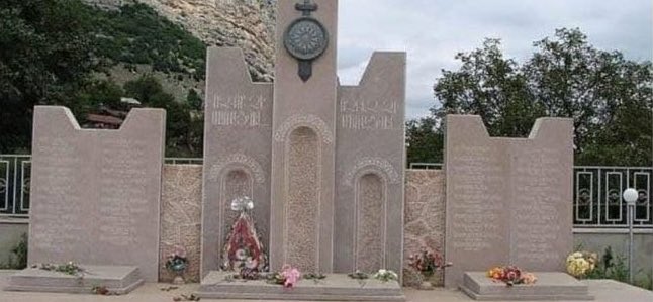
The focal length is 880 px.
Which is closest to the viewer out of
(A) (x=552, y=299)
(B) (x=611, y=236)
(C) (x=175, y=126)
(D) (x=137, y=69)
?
(A) (x=552, y=299)

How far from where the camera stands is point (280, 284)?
10.1 meters

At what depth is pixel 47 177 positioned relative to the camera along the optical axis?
11.3 metres

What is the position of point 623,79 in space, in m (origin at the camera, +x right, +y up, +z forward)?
(6.74, 1.63, 20.03)

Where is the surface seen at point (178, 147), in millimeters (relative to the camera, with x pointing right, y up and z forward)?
(-5465, 112, 32531)

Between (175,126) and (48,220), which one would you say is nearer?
(48,220)

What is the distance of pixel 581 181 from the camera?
14.3 meters

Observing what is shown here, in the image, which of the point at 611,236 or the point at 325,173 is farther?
the point at 611,236

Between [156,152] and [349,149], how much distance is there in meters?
2.47

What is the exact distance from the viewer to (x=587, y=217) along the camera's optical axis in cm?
1435

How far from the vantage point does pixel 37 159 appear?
445 inches

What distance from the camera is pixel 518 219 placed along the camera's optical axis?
1134 cm

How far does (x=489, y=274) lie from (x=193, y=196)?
3886 millimetres

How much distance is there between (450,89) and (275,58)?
1051cm

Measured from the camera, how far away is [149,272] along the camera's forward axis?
444 inches

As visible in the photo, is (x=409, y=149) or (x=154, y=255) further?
(x=409, y=149)

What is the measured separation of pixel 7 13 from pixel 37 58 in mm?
1087

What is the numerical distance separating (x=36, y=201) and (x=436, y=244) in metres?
5.17

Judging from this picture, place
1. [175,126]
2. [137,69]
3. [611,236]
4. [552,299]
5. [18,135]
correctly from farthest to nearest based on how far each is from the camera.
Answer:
1. [137,69]
2. [175,126]
3. [18,135]
4. [611,236]
5. [552,299]

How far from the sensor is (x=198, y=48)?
52.4 meters

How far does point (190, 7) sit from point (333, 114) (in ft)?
155

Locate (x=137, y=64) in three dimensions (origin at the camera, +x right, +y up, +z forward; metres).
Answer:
(-9.79, 4.51, 45.78)

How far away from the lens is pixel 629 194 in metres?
12.5
